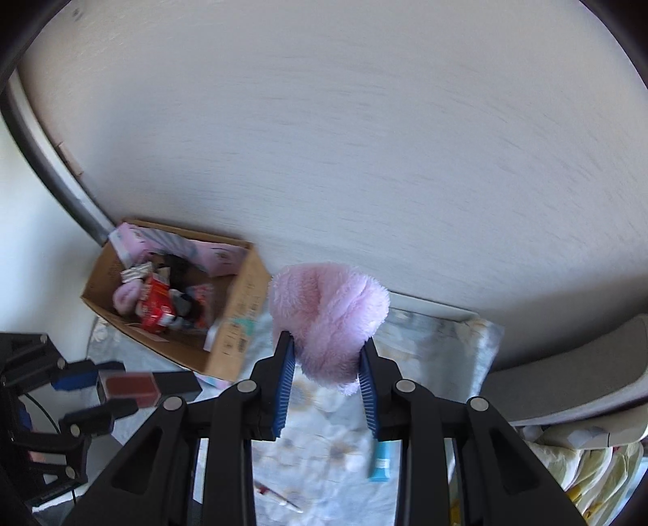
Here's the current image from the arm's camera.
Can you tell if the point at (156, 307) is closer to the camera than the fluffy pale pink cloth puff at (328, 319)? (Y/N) N
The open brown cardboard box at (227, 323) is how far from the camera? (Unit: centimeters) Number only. 27.5
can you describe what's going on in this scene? a black two-fingered gripper is at a fluffy pink item above a shiny, silvery patterned surface. an open cardboard box filled with assorted small things sits to the left, and some fabric and a grey padded shape are on the right. a big pale surface fills the upper part of the view.
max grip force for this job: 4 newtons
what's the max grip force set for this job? 4 newtons
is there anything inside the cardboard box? yes, the box has a mix of small items in it.
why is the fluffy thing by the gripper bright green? it isn't green, the fluffy thing by the gripper is pale pink.
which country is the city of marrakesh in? marrakesh is in morocco.
